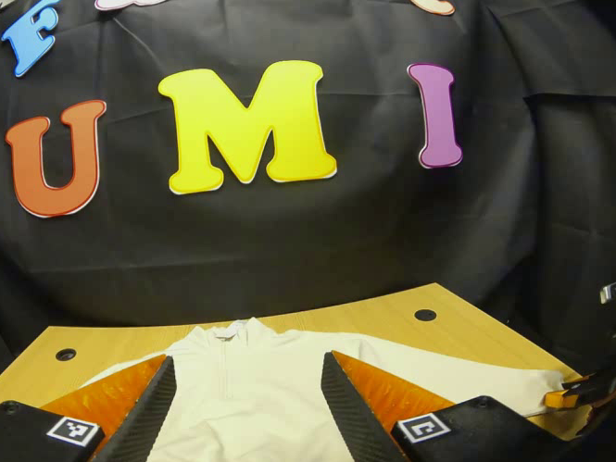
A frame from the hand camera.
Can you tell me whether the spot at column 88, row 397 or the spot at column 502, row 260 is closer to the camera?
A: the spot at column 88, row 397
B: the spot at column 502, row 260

A

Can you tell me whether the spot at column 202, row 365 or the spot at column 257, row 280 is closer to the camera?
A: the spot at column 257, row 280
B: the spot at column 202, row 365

B

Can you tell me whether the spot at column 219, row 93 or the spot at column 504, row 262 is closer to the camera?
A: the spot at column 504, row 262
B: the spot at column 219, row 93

B

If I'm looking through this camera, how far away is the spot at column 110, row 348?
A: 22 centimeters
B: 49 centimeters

B

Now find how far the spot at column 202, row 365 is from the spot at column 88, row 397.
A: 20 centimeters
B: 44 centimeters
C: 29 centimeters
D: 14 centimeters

B

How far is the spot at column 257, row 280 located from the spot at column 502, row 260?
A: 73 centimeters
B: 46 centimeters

A

